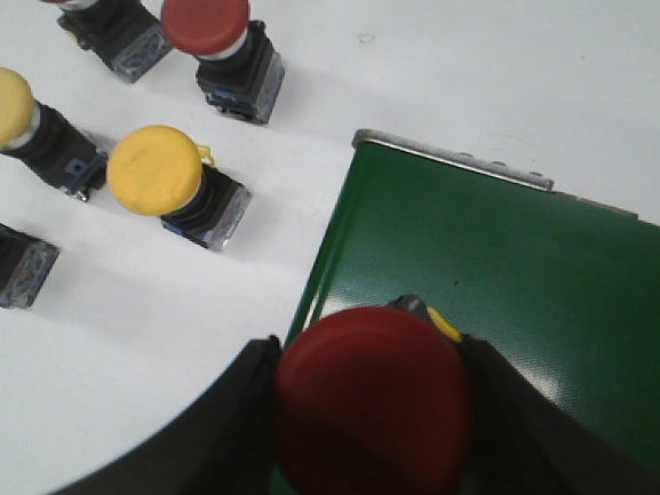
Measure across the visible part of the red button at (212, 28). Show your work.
Physical size ≈ 3.4 cm
Edge pixels: (164, 28), (245, 28)
Size in the image = 245 - 164 = 81 px
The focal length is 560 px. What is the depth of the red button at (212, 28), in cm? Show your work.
Distance = focal length · physical size / size in the image = 560 · 3.4 / 81 = 23.5 cm
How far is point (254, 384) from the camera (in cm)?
10.1
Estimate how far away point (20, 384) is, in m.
0.289
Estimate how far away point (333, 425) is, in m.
0.100
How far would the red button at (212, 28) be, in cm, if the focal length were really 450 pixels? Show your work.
Distance = focal length · physical size / size in the image = 450 · 3.4 / 81 = 18.9 cm
